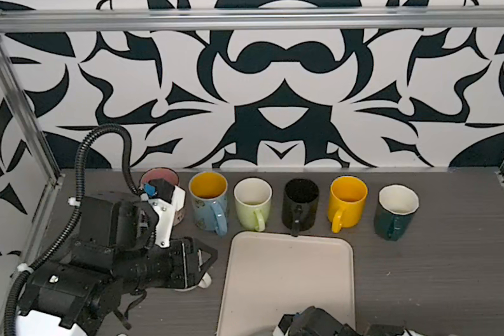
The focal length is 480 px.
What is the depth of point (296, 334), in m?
0.68
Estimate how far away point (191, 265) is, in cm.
63.6
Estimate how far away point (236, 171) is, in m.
1.27
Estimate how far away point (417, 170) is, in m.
1.27
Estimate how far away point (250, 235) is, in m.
1.09
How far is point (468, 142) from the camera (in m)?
1.22
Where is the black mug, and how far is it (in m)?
(300, 199), 1.088 m
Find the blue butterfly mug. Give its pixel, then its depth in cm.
(209, 195), 103.6 cm
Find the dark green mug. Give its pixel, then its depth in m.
(396, 208), 1.055 m
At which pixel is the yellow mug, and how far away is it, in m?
(347, 198), 1.053 m
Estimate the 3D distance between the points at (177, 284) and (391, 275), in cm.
56.6
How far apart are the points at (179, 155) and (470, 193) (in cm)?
75.0
